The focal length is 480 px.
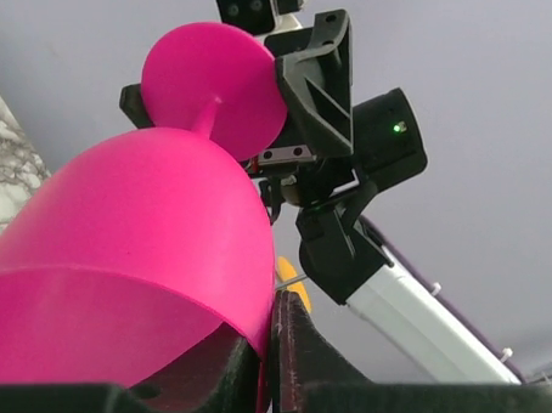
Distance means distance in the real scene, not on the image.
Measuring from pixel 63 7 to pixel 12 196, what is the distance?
0.276 meters

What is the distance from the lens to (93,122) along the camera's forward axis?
71.4 cm

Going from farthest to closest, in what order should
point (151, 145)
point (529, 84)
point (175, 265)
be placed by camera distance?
point (529, 84) > point (151, 145) > point (175, 265)

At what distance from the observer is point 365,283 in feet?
1.272

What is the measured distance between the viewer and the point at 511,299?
72.3cm

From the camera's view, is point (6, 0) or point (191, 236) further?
point (6, 0)

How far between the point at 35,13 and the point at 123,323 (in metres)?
0.666

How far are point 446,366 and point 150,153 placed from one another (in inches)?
14.17

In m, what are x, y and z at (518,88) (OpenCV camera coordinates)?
(0.330, -0.161, 0.647)

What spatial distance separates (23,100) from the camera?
0.712 meters

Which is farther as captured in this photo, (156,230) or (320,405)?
(156,230)

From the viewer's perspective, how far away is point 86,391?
0.032 metres

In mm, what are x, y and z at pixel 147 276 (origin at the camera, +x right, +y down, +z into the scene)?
(-26, 15, 98)

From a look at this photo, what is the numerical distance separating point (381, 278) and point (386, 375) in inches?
18.07

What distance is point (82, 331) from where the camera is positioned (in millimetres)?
152

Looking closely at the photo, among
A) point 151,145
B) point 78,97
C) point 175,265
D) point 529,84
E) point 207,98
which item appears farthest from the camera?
point 78,97

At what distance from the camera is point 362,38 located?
647mm

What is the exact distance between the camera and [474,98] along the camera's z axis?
655 mm

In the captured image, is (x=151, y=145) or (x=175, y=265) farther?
(x=151, y=145)

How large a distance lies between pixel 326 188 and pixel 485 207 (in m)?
0.399

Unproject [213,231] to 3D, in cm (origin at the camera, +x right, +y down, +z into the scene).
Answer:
(-1.6, 0.6, 12.1)

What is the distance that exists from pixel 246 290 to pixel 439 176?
2.034 ft

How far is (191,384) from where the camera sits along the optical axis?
0.246ft
